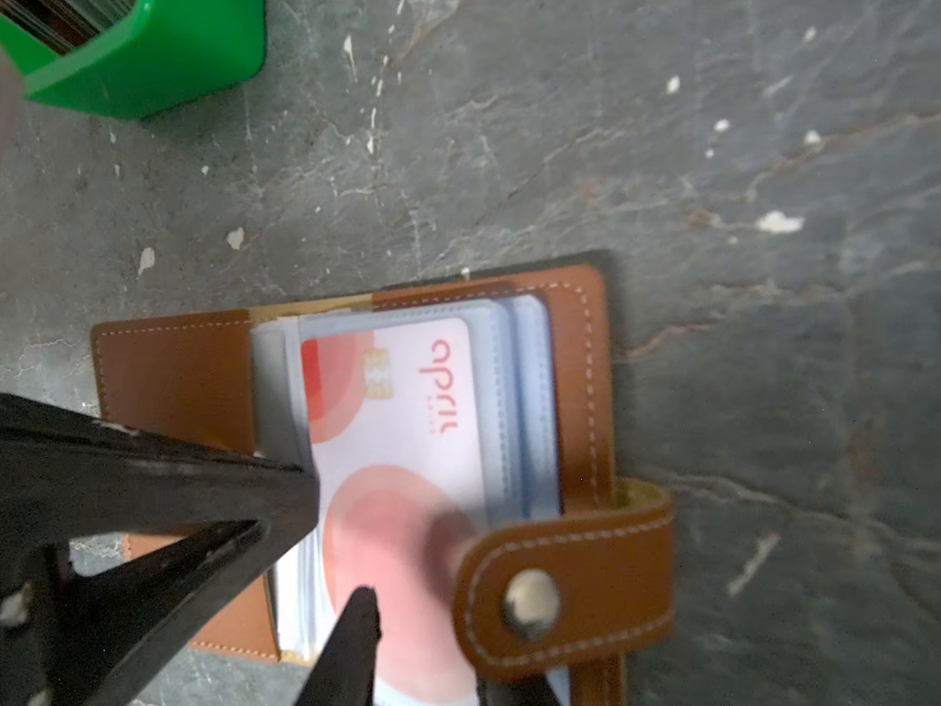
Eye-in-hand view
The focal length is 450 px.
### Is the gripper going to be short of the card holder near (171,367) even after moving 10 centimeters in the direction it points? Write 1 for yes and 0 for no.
0

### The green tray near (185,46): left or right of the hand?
left

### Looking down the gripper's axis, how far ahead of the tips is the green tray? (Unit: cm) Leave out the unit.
8

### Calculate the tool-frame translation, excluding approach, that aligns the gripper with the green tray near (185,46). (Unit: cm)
left by 6, then up by 10

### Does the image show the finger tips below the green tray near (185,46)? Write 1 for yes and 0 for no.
1

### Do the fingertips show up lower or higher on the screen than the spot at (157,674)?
higher

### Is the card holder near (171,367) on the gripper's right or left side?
left

